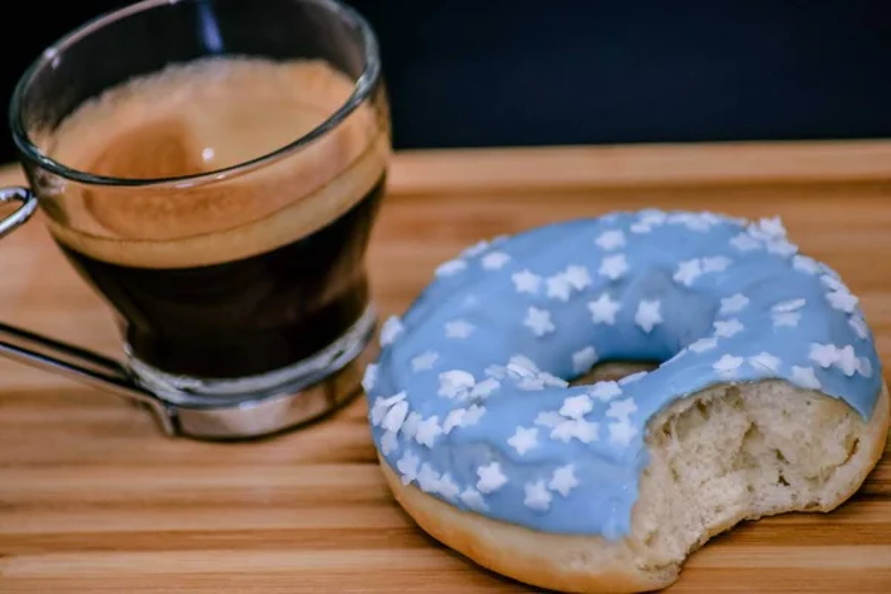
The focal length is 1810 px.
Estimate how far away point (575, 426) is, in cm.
29.2
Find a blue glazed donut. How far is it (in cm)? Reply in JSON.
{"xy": [578, 317], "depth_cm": 32.5}
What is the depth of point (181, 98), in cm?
35.3
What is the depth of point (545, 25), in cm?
40.3
